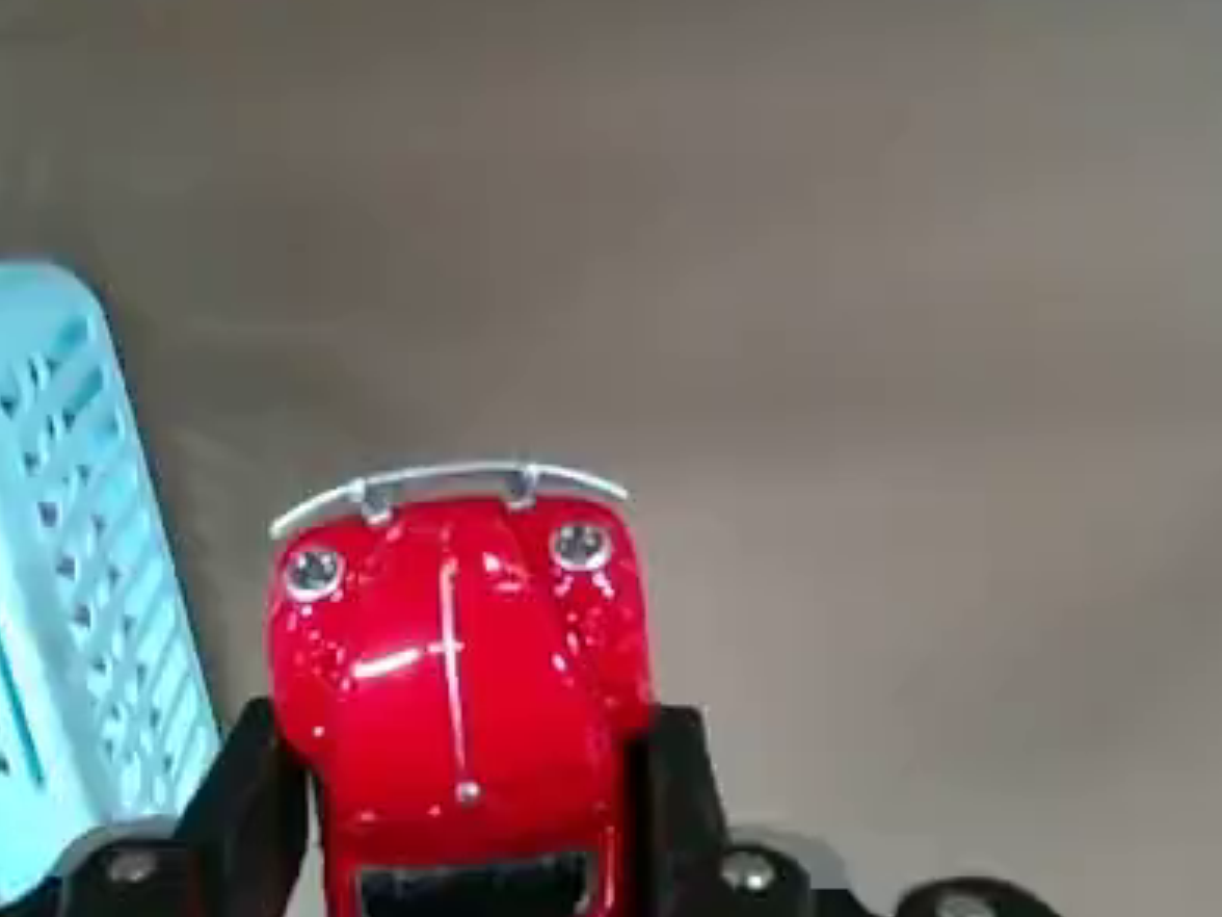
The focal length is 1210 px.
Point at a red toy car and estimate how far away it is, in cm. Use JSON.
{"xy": [478, 762], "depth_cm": 12.7}
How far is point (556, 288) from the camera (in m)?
0.450
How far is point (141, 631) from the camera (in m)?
0.420
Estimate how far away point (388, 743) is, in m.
0.128
